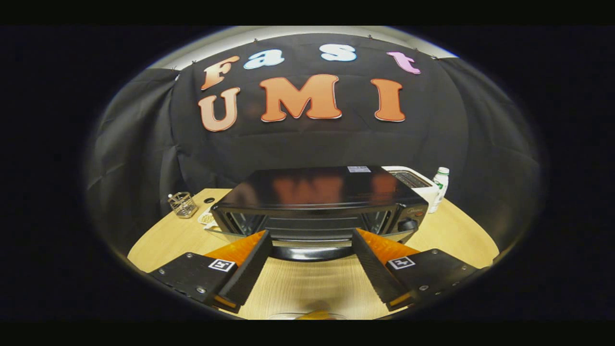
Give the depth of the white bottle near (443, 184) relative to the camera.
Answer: 33.2 centimetres
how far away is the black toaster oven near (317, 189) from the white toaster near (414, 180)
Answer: 29.6 centimetres
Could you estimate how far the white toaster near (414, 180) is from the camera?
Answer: 36.4 centimetres
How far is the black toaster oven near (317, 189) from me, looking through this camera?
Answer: 26.1 centimetres
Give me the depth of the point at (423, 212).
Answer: 18.7 centimetres
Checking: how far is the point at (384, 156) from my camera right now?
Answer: 65.7 centimetres
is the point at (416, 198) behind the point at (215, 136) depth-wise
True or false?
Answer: false
